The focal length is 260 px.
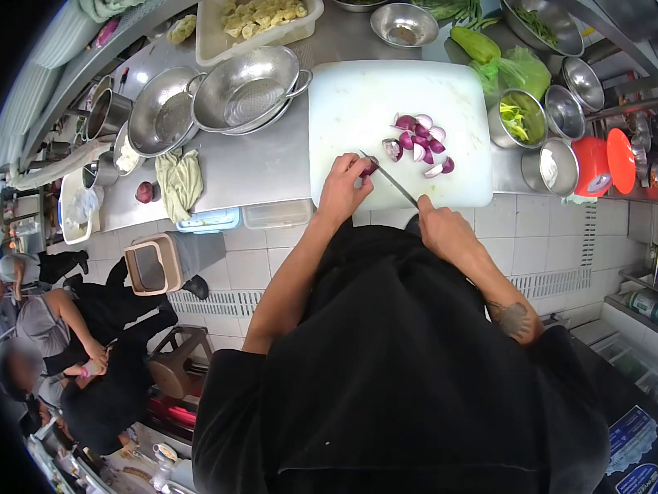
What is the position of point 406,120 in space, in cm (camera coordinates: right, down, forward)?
(14.7, -25.4, 44.6)

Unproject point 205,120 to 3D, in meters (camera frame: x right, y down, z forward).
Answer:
(-0.283, -0.276, 0.466)

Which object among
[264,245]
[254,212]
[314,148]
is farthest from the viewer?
[264,245]

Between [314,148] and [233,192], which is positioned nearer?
[314,148]

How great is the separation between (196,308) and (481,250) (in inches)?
73.38

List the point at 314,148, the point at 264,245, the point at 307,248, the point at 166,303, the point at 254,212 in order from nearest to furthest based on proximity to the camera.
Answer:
the point at 307,248
the point at 314,148
the point at 254,212
the point at 264,245
the point at 166,303

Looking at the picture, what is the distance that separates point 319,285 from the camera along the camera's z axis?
410 mm

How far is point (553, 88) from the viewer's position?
0.34 m

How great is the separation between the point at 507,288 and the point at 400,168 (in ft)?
1.00

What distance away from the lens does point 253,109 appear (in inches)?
19.02

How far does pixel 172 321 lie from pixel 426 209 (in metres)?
2.08

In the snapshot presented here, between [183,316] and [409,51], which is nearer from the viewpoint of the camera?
[409,51]

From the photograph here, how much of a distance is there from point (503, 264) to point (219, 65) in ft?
5.40

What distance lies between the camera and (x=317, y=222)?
437 mm

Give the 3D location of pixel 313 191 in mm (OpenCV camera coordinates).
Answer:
(-34, -114, 518)

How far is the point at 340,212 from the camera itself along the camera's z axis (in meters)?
0.43

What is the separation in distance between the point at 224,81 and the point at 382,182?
438mm

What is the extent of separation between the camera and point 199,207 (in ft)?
1.92

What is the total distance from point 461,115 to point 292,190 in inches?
16.10

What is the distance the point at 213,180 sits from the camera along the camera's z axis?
0.57 meters

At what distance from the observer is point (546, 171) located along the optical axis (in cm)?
45.0

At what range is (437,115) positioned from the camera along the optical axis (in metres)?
0.45
